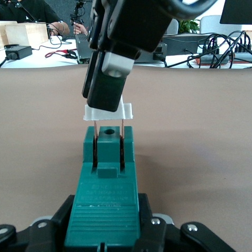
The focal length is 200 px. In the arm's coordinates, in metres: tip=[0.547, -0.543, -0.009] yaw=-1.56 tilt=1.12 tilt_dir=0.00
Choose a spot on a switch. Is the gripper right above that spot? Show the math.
Switch: at (109, 173)
Spot straight below the gripper: (107, 205)
Error right in the image ≈ 0.001 m
Error up in the image ≈ 0.004 m
Image right, in the arm's axes = (cos(yaw), sin(yaw)) = (cos(-1.56), sin(-1.56)) = (0.011, -1.000)
Image up, in the arm's axes = (-sin(yaw), cos(yaw)) = (1.000, 0.011)
Move = error right × image right + error up × image up = 0.001 × (0.011, -1.000) + 0.004 × (1.000, 0.011) = (0.004, -0.001) m
Goal = tip + move = (0.547, -0.543) + (0.004, -0.001) = (0.551, -0.544) m
Length of the move = √(0.004² + (-0.001)²) = 0.004 m
Lined up (within 0.02 m)? 0.004 < 0.02, so yes
